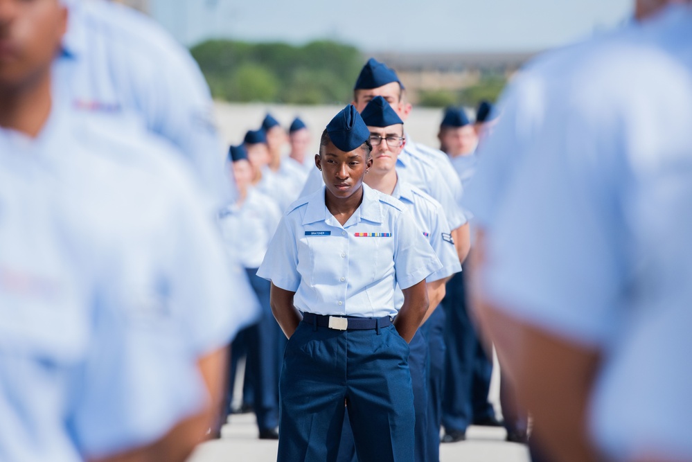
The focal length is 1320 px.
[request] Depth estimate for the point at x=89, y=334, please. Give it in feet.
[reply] ~8.2 ft
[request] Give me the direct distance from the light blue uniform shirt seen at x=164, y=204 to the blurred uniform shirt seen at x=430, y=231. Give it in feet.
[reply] ~7.9 ft
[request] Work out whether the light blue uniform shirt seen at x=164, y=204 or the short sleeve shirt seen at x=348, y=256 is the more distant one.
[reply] the short sleeve shirt
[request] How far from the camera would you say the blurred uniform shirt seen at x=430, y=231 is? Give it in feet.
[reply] ~15.8 ft
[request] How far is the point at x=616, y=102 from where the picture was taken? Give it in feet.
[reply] ~7.9 ft
